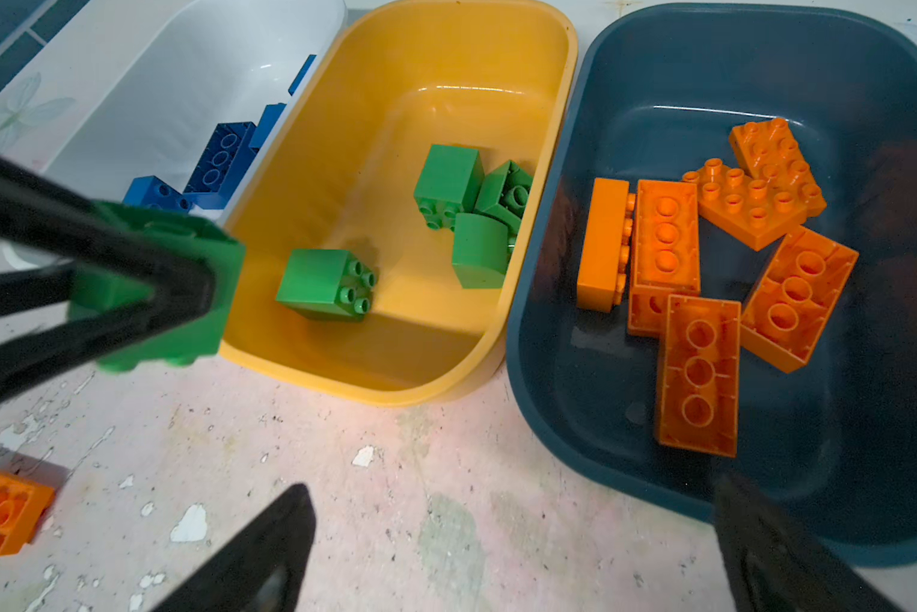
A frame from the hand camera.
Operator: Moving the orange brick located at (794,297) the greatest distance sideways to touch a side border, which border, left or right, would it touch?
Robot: Left
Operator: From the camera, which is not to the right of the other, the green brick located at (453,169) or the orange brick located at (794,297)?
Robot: The green brick
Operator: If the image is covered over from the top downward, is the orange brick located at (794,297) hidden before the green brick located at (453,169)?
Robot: No
